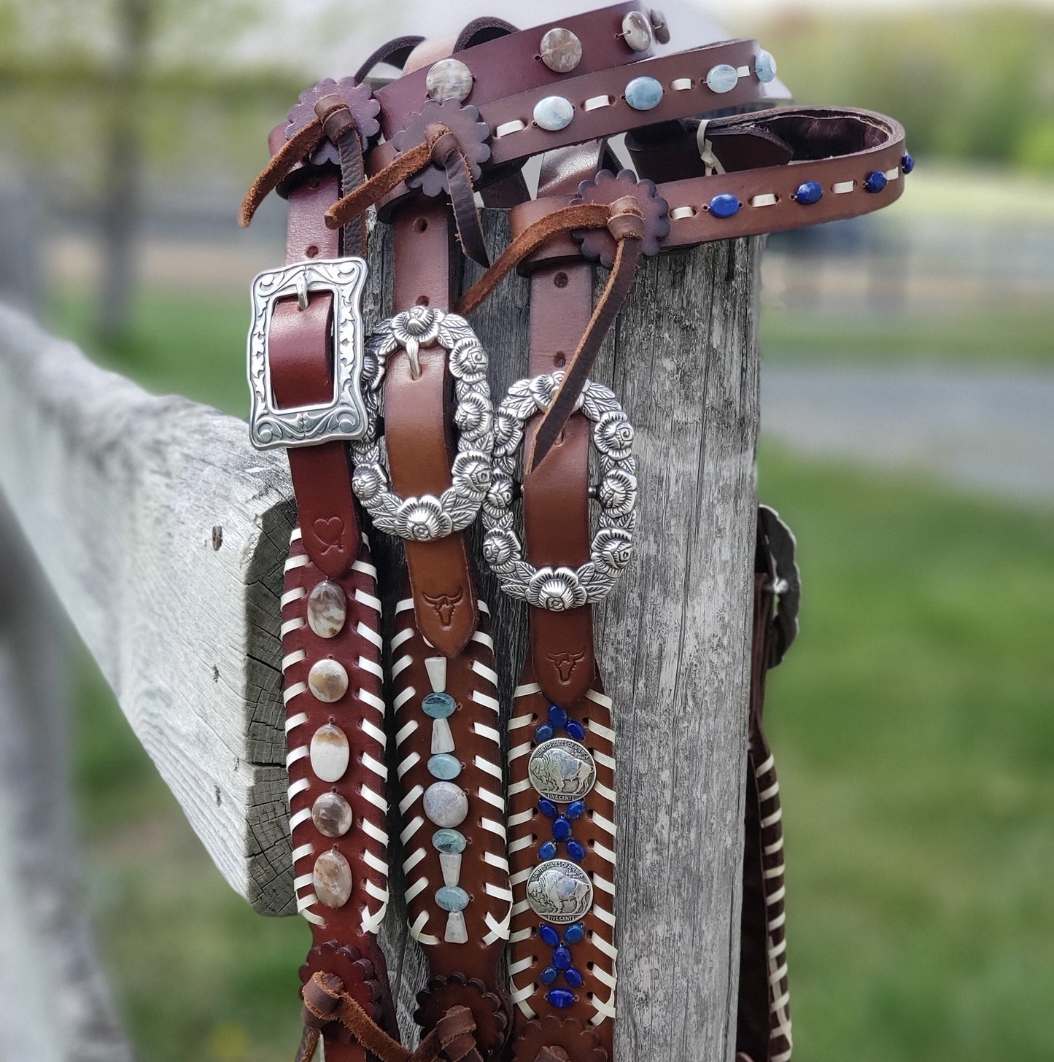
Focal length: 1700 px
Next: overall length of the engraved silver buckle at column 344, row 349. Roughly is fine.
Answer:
6 centimeters
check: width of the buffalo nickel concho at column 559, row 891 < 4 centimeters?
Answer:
Yes
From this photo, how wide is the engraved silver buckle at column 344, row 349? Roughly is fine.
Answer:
3 centimeters
